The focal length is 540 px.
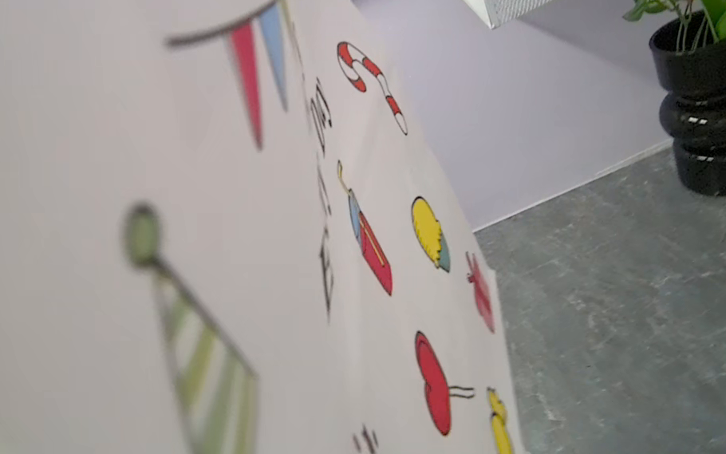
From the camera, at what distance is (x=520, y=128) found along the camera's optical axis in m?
0.754

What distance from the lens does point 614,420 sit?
514 millimetres

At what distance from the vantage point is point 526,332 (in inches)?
24.78

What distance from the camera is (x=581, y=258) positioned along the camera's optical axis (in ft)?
2.212

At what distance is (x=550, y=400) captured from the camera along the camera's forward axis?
55.5cm

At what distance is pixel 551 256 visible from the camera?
699 millimetres

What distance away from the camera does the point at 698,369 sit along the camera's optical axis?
516mm

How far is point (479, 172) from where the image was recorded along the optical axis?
78.4 centimetres

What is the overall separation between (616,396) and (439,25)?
17.36 inches

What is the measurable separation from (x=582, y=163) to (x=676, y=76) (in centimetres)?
20.3

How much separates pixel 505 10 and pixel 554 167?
293 mm

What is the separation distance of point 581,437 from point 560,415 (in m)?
0.028

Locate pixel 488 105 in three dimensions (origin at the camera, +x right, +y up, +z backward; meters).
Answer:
(0.169, 0.157, -0.738)

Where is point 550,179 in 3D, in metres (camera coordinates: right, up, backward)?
(0.267, 0.067, -0.789)

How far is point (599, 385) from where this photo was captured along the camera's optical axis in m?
0.544

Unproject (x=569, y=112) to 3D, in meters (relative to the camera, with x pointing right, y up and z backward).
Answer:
(0.278, 0.148, -0.744)
